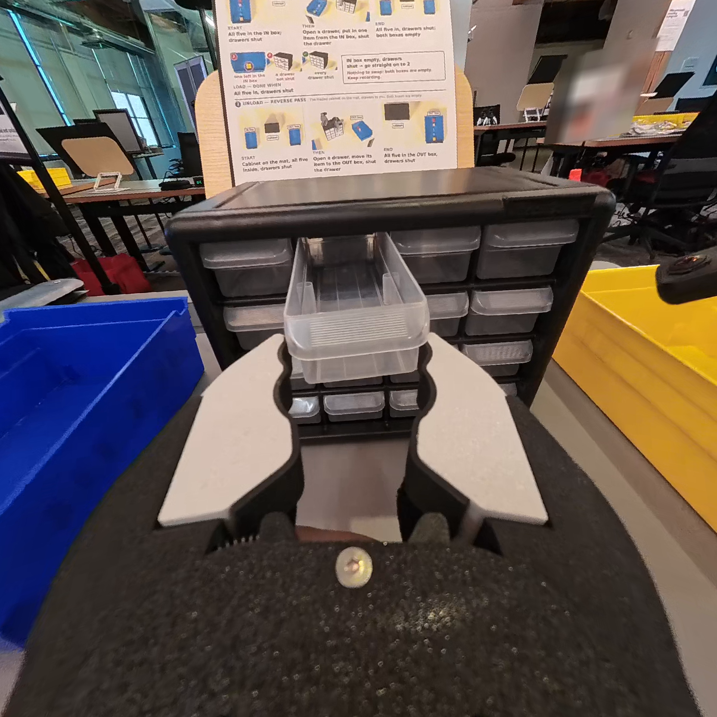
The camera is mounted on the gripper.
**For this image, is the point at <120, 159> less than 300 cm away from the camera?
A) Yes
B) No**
A

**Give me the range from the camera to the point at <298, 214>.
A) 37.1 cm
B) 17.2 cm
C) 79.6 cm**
B

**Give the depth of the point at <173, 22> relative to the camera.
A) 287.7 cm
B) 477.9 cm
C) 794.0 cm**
B

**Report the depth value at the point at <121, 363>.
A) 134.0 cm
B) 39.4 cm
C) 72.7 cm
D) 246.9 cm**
B

